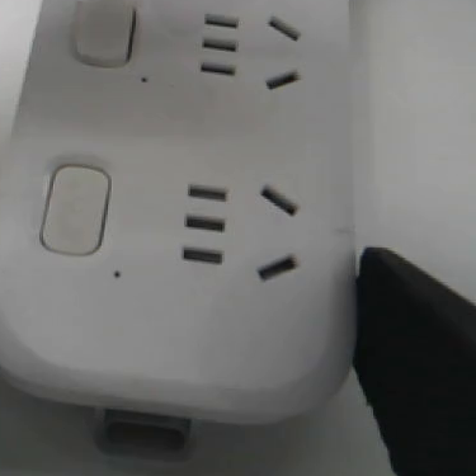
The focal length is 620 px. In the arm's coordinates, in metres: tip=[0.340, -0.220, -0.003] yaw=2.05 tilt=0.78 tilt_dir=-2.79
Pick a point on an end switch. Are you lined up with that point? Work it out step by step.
End switch: pixel (75, 210)
Where the gripper would land if lowered vertically: (170, 322)
Gap right in the picture ≈ -0.020 m
Gap up in the picture ≈ 0.018 m
Picture right, in the arm's axes = (cos(yaw), sin(yaw)) = (cos(2.05), sin(2.05)) = (-0.461, 0.887)
Picture up, in the arm's axes = (-sin(yaw), cos(yaw)) = (-0.887, -0.461)
Move = gap right · picture right + gap up · picture up = -0.020 · (-0.461, 0.887) + 0.018 · (-0.887, -0.461) = (-0.007, -0.026) m
Goal = tip + move = (0.340, -0.220) + (-0.007, -0.026) = (0.333, -0.246) m
Distance to move = √((-0.007)² + (-0.026)²) = 0.027 m
Lined up (within 0.02 m)? 0.027 ≥ 0.02, so no
